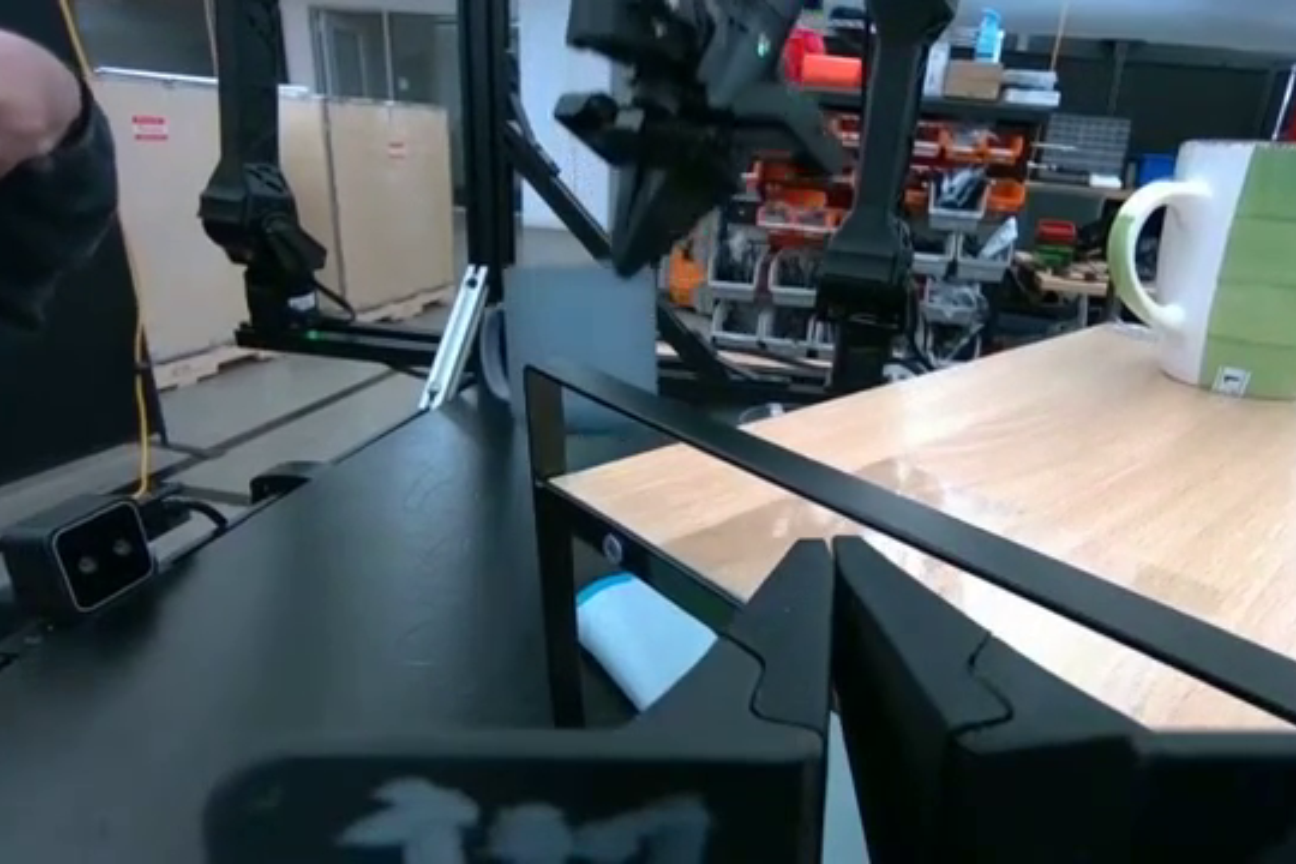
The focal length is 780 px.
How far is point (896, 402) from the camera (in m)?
0.309
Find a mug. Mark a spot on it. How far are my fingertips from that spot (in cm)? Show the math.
Where the fingertips would meet: pixel (825, 565), depth ≈ 10.9 cm
Mug: pixel (1287, 212), depth ≈ 29.5 cm
Ahead = object depth - fingertip depth = 29.5 - 10.9 = 18.6 cm
Right of the fingertips ≈ 19.6 cm
Down from the fingertips ≈ -10.3 cm
Distance = sqrt(ahead^2 + right^2 + down^2) = sqrt(18.6^2 + 19.6^2 + (-10.3)^2) = 28.9 cm
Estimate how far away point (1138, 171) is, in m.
3.604
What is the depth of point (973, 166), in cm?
210.3
